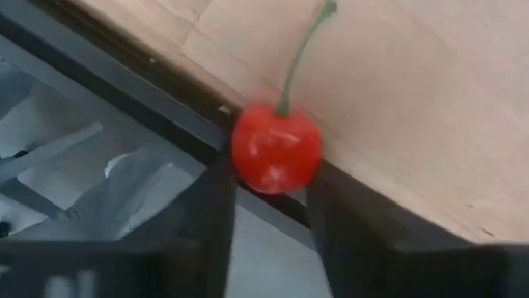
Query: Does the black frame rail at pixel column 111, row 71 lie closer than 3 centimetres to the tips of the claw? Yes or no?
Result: No
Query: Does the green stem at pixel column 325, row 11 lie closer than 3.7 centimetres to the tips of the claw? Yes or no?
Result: No
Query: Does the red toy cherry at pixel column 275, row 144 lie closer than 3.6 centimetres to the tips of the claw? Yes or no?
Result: Yes
